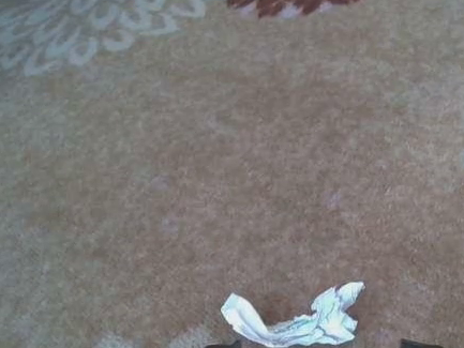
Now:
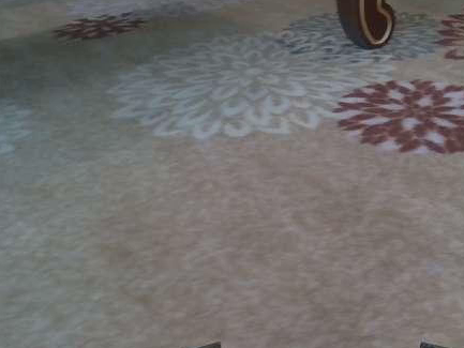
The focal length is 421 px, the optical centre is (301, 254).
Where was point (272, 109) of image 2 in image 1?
[149, 7]
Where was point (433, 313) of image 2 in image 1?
[388, 168]
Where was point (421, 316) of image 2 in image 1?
[378, 175]
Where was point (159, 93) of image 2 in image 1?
[6, 24]
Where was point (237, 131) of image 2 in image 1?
[119, 43]
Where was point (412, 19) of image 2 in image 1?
out of view
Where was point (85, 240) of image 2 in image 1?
[4, 215]
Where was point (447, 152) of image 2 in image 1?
[351, 1]
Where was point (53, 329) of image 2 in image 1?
[16, 314]
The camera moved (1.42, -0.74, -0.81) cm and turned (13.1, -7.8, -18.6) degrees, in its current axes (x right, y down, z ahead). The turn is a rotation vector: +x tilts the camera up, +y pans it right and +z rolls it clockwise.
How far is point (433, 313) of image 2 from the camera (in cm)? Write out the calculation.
In image 1: (388, 168)
Lens distortion: small
Without the rotation = (388, 168) rotated by (-13.1, 7.8, 18.6) degrees = (456, 305)
Parallax in x = 456 - 433 = 23 px
Pixels from centre = 456 - 301 = 155 px
Depth = (focal length * move right - pixels from centre * move ahead) / parallax = (421 * 1.42 - 155 * (-0.81)) / 23 = (597.82 - (-125.55)) / 23 = 723.37 / 23 = 31.5 cm
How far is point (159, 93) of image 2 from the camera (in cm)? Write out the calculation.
In image 1: (6, 24)
Lens distortion: small
Without the rotation = (6, 24) rotated by (-13.1, 7.8, 18.6) degrees = (166, 88)
Parallax in x = 166 - 159 = 7 px, too small to triangulate
Depth: about 67.3 cm
